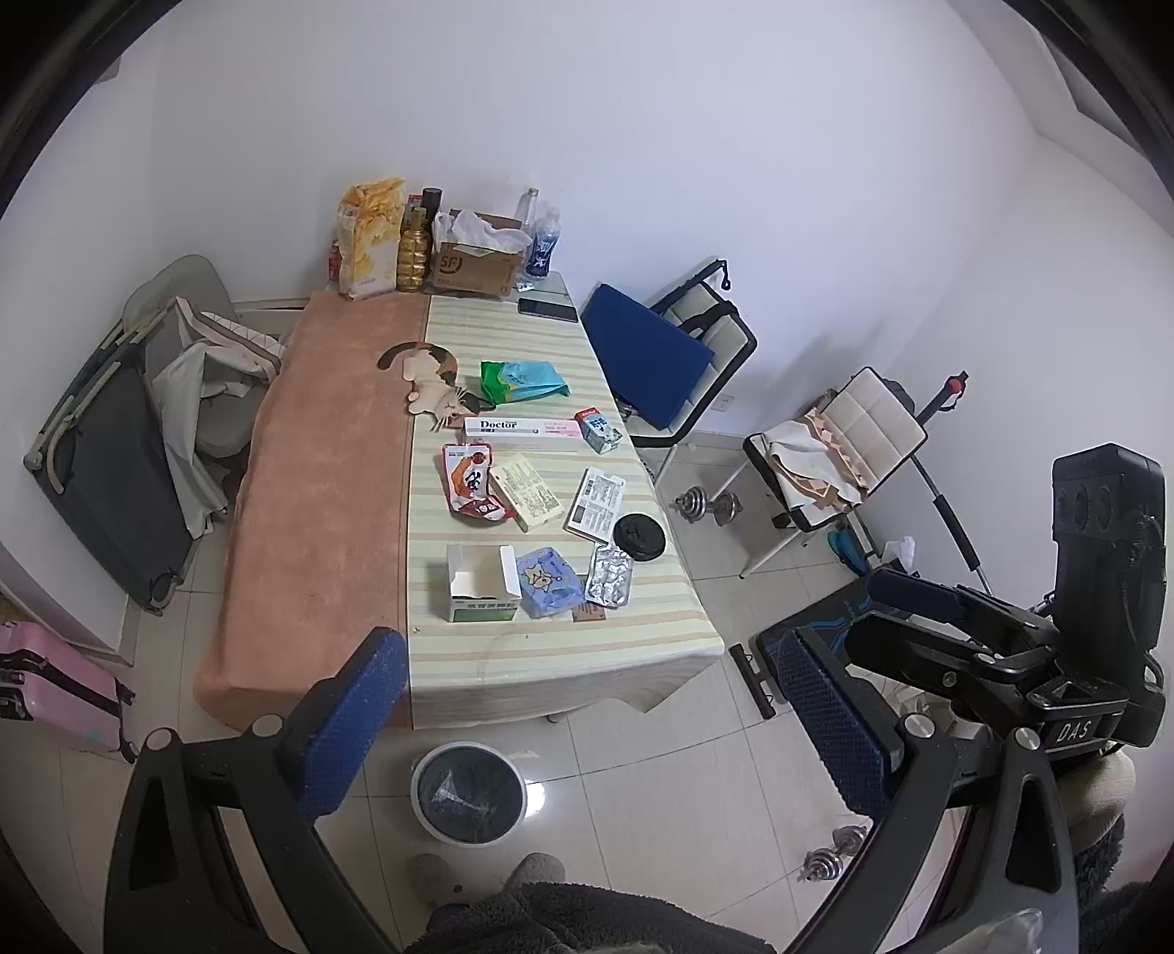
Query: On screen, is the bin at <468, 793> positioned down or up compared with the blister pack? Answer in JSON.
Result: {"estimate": "down"}
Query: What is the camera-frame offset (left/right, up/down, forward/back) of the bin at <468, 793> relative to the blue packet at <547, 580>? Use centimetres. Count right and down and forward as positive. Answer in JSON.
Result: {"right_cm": -25.2, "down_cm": 63.1, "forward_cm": 32.3}
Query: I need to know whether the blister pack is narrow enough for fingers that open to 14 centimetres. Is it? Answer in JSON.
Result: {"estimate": true}
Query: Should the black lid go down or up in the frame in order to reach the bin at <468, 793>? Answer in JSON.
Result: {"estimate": "down"}
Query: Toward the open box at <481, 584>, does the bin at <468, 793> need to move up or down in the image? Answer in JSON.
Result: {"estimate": "up"}
